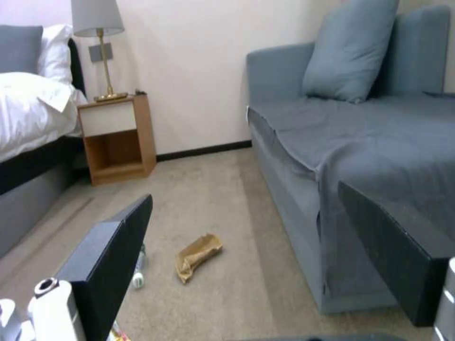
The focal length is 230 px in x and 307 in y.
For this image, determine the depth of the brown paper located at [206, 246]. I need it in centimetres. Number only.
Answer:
81.6
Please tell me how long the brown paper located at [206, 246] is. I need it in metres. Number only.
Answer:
0.170
